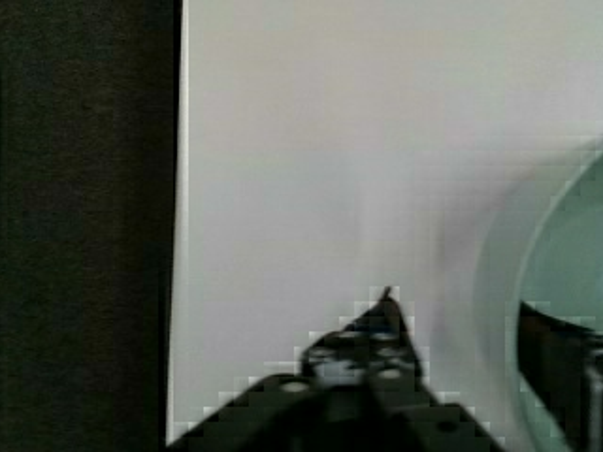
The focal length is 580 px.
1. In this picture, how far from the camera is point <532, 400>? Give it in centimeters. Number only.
17.0
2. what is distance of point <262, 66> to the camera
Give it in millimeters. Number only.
184
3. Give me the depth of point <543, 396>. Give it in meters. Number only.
0.145
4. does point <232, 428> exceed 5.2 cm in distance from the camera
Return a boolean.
true
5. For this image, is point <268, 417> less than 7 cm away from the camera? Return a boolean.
false
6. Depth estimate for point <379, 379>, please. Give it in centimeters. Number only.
10.9
